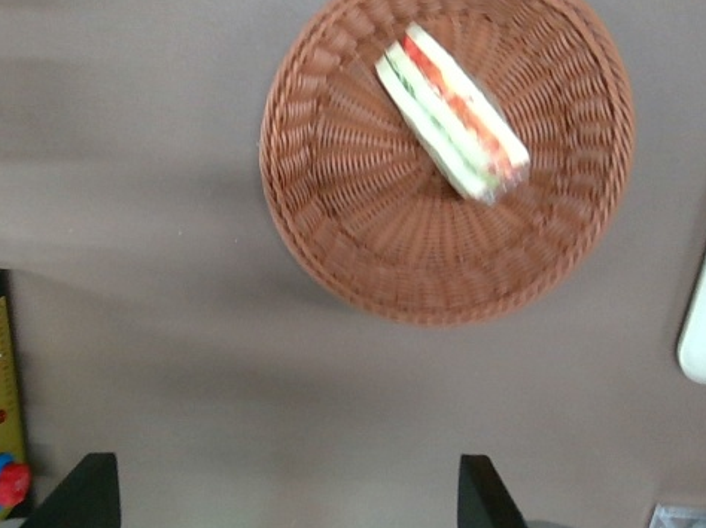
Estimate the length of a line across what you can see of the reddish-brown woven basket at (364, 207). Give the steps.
Real size ≈ 28.7 cm
Edge pixels: (286, 56), (608, 217)
Size in the image = √((608 - 286)² + (217 - 56)²) = 360 px
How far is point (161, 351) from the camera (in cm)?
58.8
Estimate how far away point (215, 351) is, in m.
0.59
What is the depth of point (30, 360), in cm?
59.6
